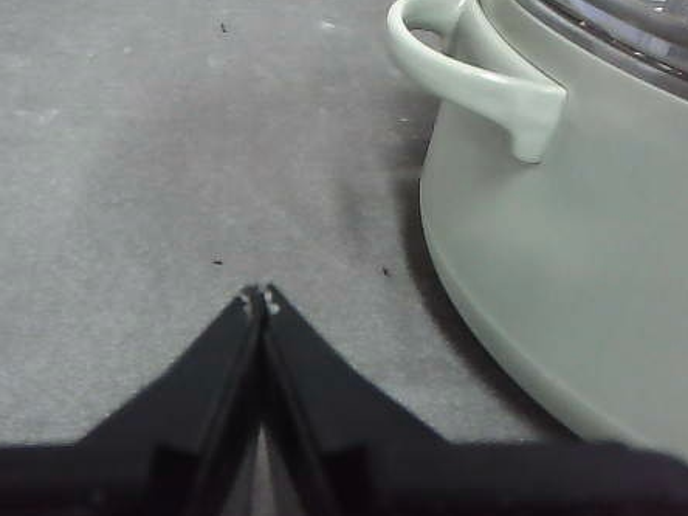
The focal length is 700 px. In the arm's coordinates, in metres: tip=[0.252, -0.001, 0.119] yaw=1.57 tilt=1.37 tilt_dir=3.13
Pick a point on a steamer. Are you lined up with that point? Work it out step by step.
Steamer: pixel (589, 214)
Where the gripper would land if lowered straight down: below the picture
Error right in the picture ≈ 0.090 m
Error up in the picture ≈ 0.056 m
Picture right, in the arm's axes = (cos(yaw), sin(yaw)) = (cos(1.57), sin(1.57)) = (0.001, 1.000)
Picture up, in the arm's axes = (-sin(yaw), cos(yaw)) = (-1.000, 0.001)
Move = error right × picture right + error up × picture up = 0.090 × (0.001, 1.000) + 0.056 × (-1.000, 0.001) = (-0.056, 0.090) m
Target = tip + move = (0.252, -0.001) + (-0.056, 0.090) = (0.196, 0.089) m
Length of the move = √((-0.056)² + 0.090²) = 0.106 m
Lined up (within 0.02 m)? 0.106 ≥ 0.02, so no
